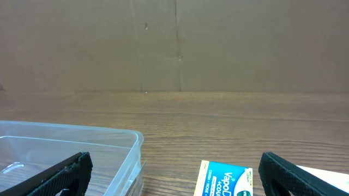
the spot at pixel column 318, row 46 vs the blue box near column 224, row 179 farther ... the spot at pixel column 318, row 46
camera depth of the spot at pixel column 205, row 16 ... 21 inches
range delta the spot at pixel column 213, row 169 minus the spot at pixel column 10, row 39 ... -16 inches
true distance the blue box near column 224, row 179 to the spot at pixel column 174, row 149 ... 5 inches
